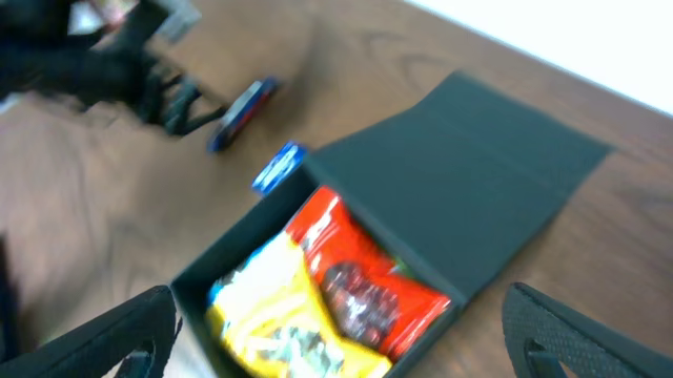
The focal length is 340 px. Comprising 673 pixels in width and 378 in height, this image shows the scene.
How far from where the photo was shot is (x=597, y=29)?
0.370m

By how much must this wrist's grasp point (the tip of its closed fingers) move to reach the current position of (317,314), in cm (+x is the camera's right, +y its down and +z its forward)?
(-1.4, 7.3, 19.3)

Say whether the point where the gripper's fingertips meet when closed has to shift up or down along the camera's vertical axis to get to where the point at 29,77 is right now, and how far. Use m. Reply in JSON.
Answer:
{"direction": "up", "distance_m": 0.125}

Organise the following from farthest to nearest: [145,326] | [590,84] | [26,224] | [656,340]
[26,224] → [590,84] → [656,340] → [145,326]

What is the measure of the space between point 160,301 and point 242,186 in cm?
37.7

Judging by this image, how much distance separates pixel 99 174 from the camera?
21.52 inches

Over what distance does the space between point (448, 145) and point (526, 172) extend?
86 mm

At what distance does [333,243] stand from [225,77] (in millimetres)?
399

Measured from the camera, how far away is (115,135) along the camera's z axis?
0.582 meters

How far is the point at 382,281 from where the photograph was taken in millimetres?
294

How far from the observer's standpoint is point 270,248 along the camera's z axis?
0.330 m

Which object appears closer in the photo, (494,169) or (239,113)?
(494,169)

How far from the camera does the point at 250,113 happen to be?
1.656 feet

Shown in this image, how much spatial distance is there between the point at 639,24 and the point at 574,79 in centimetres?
7.4

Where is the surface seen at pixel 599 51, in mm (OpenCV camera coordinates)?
(302, -153, 382)

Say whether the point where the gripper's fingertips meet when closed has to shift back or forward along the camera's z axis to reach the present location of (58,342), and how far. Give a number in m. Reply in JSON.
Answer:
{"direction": "back", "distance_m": 0.031}

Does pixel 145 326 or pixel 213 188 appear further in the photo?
pixel 213 188

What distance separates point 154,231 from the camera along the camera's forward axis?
18.16 inches

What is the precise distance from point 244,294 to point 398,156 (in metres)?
0.206

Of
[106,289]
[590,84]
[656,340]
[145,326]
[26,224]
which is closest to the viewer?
[145,326]

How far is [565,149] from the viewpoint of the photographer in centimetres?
36.4

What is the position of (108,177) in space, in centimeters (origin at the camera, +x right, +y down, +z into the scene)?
(-35.5, -1.5, 53.6)

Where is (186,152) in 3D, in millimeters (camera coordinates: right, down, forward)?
(-222, -52, 515)

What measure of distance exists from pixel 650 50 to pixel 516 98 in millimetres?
124

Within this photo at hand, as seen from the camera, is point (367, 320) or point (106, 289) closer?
point (367, 320)

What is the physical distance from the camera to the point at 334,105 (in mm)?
480

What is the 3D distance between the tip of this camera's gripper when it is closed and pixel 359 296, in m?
0.207
